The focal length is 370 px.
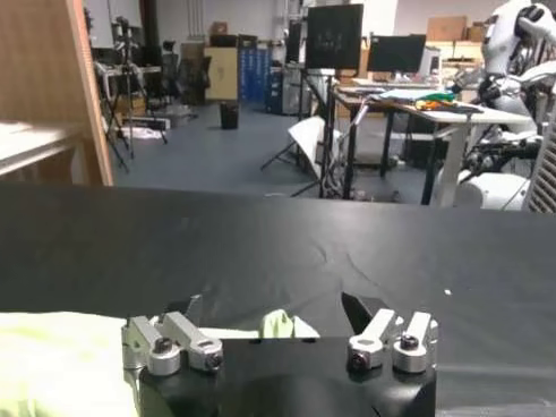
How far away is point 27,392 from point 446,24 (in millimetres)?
7384

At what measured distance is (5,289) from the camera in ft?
1.172

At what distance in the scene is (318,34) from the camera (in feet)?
6.801

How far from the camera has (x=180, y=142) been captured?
172.96 inches

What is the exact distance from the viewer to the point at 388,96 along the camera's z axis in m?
1.858

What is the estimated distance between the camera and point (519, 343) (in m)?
0.321

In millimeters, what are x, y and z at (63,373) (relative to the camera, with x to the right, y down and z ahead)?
(-153, 118, 254)

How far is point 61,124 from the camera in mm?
1179

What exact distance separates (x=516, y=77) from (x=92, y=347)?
2578 millimetres

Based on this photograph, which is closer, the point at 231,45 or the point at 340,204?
the point at 340,204

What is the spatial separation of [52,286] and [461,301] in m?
0.411

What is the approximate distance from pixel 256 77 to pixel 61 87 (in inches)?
256.55

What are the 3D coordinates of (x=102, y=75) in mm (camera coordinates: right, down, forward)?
(-2117, -1600, 4371)

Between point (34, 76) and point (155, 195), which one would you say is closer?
point (155, 195)

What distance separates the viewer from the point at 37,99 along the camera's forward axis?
4.550 ft

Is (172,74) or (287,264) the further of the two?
(172,74)

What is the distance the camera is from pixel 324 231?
49.7 cm

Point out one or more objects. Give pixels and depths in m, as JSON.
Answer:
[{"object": "green cloth", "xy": [5, 358], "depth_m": 0.261}]
